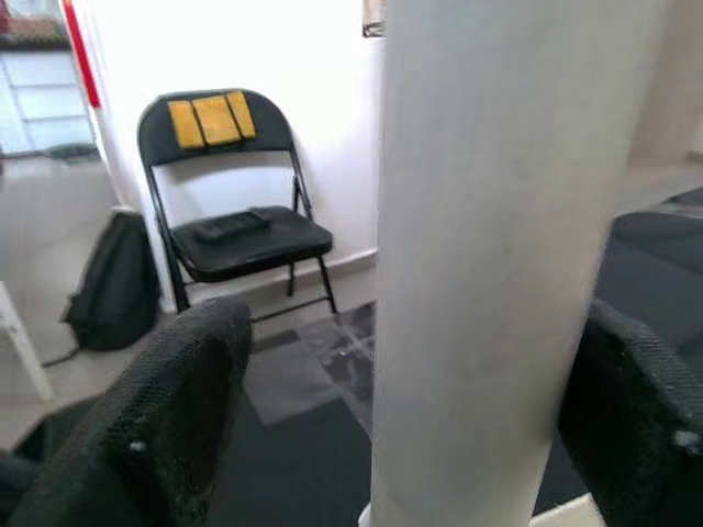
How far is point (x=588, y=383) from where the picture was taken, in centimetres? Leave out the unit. 7.3
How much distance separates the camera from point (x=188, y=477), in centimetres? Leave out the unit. 6.7
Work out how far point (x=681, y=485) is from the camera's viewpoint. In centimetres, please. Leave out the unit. 6.3
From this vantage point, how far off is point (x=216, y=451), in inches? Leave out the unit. 3.0
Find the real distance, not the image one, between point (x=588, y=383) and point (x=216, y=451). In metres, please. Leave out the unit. 0.063
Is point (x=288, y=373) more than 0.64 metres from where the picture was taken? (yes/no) no
